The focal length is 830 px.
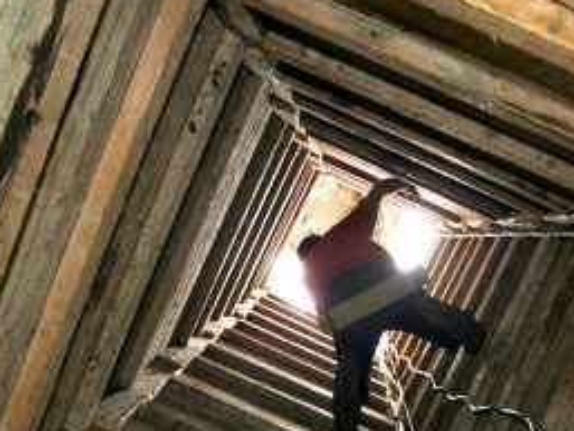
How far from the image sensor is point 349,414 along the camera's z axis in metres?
7.24

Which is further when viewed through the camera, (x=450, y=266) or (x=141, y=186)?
(x=450, y=266)

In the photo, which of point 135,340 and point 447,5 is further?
point 135,340

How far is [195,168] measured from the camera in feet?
16.7

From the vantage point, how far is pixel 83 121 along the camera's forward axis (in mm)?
3142

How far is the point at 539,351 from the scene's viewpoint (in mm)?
5555

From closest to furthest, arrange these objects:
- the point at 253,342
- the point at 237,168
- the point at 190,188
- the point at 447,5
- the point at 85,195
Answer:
the point at 447,5, the point at 85,195, the point at 190,188, the point at 237,168, the point at 253,342

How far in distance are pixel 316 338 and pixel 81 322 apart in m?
9.04

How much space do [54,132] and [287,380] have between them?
6083 mm

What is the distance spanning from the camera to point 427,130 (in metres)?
5.73

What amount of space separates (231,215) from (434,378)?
261 centimetres

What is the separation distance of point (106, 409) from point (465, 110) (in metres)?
2.84

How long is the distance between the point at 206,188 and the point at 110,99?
2.52m

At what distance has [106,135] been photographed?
3.47 metres

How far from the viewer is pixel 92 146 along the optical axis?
334 cm

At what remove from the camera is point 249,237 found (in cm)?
1016

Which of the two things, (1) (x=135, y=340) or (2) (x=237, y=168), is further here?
(2) (x=237, y=168)

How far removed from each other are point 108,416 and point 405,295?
3109 millimetres

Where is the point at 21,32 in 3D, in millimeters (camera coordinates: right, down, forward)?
(-741, -509, 2408)

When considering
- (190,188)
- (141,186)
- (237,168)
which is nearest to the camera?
(141,186)

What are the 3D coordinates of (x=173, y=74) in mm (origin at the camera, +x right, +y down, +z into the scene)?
(-516, -637, 3879)

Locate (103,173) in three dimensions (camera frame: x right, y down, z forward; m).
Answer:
(-0.76, -0.17, 3.55)

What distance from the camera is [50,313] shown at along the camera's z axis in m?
3.55
